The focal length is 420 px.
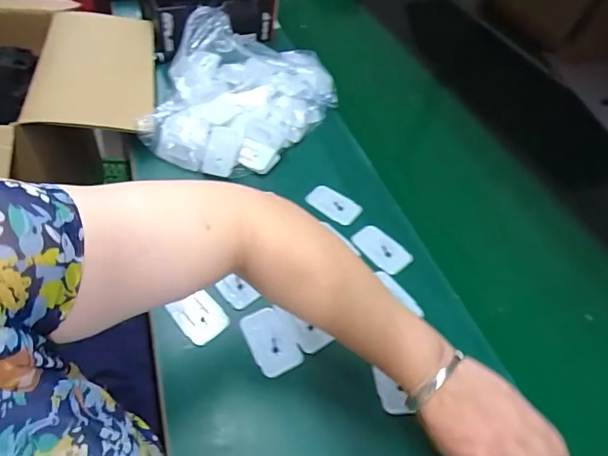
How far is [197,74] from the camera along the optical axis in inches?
24.76

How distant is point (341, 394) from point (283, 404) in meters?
0.06

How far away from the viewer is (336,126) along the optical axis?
702 mm

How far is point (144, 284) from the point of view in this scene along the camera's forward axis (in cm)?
25.4

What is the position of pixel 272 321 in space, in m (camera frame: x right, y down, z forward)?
(-0.036, 0.103, 0.465)

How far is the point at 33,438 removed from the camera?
0.21 m

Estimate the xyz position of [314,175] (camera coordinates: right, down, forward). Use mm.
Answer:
(14, -77, 613)

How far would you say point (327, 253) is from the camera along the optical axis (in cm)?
32.0

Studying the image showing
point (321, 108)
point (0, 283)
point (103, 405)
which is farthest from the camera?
point (321, 108)

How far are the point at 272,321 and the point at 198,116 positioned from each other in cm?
32.9

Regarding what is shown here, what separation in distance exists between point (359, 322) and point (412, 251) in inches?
9.21

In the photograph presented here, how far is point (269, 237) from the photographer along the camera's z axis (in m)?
0.30

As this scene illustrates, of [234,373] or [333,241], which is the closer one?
[333,241]

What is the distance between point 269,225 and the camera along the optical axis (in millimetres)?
305

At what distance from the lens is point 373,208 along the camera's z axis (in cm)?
58.9

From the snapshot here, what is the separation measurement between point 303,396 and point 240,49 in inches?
20.57

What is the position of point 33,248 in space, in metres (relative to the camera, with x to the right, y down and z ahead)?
(-0.132, 0.010, 0.193)

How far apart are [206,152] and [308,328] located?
28.3 centimetres

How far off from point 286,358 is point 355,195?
0.26m

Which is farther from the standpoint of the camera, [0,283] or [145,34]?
[145,34]

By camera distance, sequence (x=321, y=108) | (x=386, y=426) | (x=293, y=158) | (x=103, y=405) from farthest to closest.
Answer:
(x=321, y=108) > (x=293, y=158) > (x=386, y=426) > (x=103, y=405)

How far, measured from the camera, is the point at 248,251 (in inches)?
11.67

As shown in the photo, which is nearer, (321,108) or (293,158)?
(293,158)
